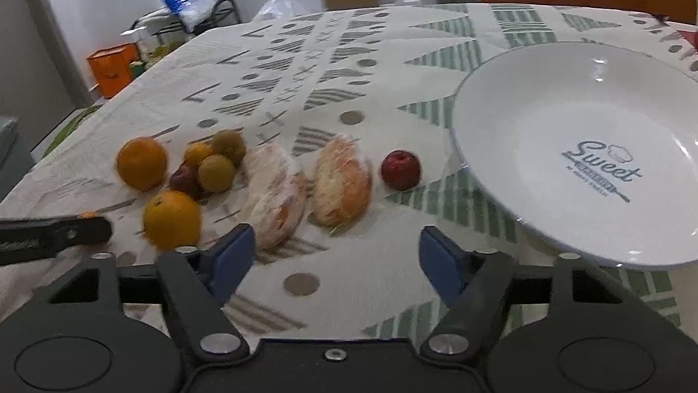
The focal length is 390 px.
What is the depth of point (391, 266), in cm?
18.8
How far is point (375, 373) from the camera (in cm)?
5.0
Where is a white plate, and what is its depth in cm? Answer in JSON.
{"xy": [603, 148], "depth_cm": 21.2}
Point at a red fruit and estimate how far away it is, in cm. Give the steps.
Location: (401, 167)
Edge pixels: (380, 170), (421, 170)
Size in the image = 421 - 380 = 41 px
Actual size ≈ 2.4 cm
Depth = focal length · actual size / size in the image = 390 · 2.4 / 41 = 22.8 cm
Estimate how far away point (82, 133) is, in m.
0.39
